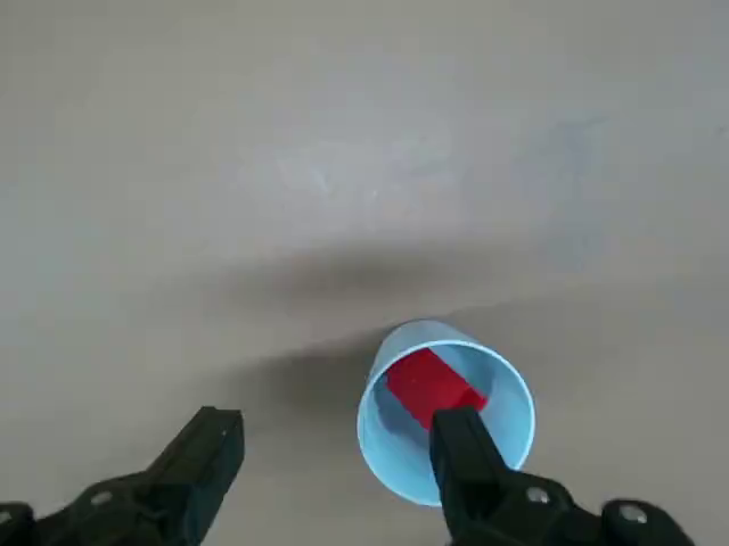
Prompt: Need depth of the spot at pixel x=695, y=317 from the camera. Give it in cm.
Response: Its depth is about 26.9 centimetres.

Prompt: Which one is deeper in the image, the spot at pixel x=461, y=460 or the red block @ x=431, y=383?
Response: The red block @ x=431, y=383, I'd say.

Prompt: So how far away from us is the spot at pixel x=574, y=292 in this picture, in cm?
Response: Estimated at 26.5 centimetres.

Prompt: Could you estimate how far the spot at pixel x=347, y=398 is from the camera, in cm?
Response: 27.0 centimetres from the camera.

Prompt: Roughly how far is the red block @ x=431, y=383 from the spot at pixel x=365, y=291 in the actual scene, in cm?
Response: approx 7.1 centimetres

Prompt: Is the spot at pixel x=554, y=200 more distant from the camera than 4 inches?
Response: yep

